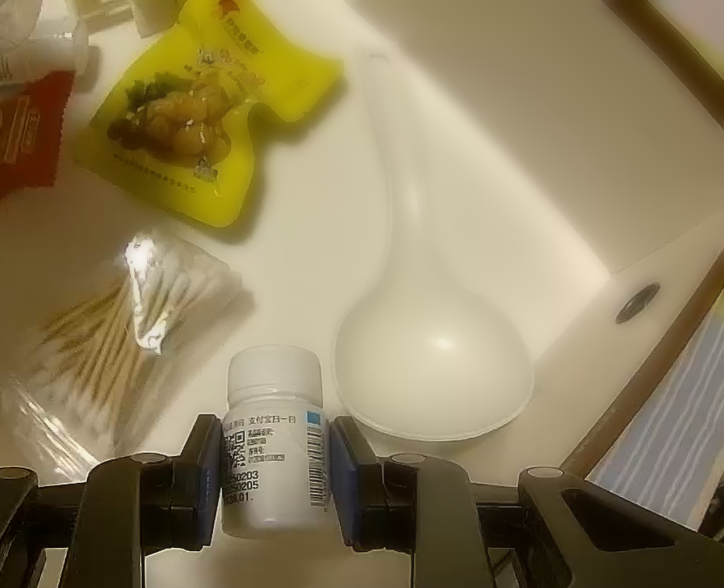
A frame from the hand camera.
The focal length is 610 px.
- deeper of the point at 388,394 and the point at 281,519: The point at 388,394.
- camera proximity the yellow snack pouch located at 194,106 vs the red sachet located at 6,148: The red sachet.
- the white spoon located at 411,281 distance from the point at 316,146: 7.3 cm.
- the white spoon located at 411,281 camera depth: 24.0 cm.
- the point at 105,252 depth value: 23.1 cm.
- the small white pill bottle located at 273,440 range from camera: 12.8 cm.
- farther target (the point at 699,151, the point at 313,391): The point at 699,151.
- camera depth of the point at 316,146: 26.2 cm.
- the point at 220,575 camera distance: 20.7 cm.
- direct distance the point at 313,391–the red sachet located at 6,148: 15.9 cm.
